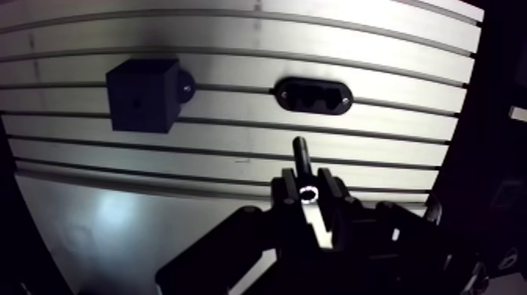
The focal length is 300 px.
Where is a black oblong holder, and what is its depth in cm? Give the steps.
Location: (313, 95)
Edges: (310, 113), (313, 79)
Span in pixels = sqrt((313 - 310)**2 + (113 - 79)**2) = 34 px
Real span ~ 4.5 cm
Distance = focal length * real span / span in pixels = 300 * 4.5 / 34 = 39.7 cm
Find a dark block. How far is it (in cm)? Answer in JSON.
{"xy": [141, 95], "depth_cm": 32.4}
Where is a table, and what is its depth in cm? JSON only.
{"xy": [235, 49], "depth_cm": 36.9}
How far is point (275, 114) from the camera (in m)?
0.408
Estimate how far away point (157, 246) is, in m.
0.538
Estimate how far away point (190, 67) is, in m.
0.376
